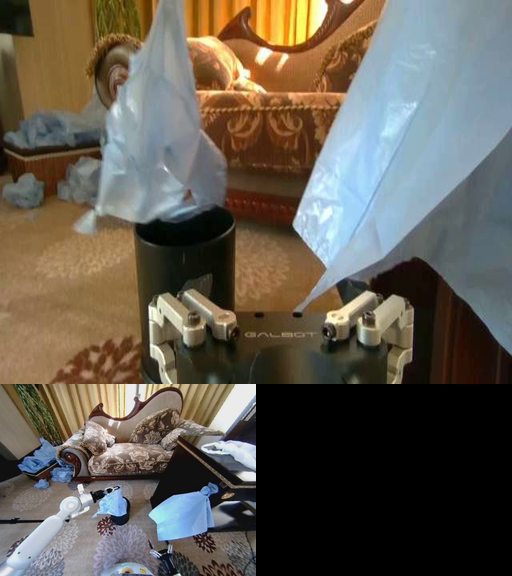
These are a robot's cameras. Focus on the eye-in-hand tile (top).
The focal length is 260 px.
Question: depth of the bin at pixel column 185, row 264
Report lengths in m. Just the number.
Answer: 0.48

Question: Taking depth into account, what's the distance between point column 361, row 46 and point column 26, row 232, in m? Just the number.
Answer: 1.77

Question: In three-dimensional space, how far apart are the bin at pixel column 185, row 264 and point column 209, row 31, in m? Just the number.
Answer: 2.52

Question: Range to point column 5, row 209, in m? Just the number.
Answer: 1.29

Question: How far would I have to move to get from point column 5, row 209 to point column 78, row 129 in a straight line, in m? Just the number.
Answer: 0.47

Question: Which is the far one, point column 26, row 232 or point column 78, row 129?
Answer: point column 78, row 129

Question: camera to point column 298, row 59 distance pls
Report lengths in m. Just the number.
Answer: 1.77

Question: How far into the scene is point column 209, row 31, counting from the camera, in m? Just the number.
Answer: 2.59

